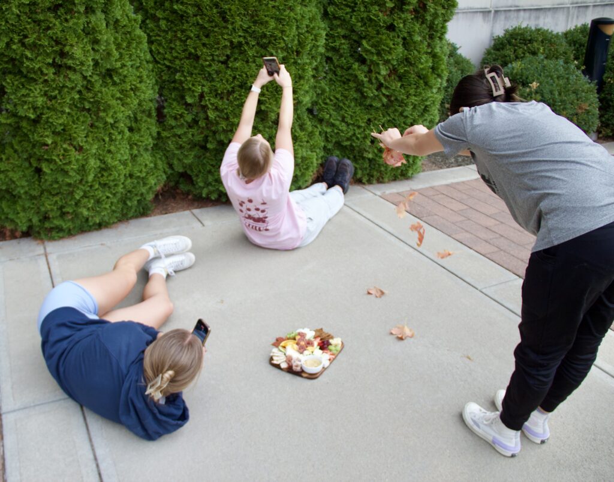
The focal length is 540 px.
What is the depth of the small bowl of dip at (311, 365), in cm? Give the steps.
Edges: (301, 364), (323, 364)
Actual span ~ 12.2 cm
Apparent span = 323 - 301 = 22 px
Depth = focal length * actual span / apparent span = 540 * 12.2 / 22 = 299.5 cm
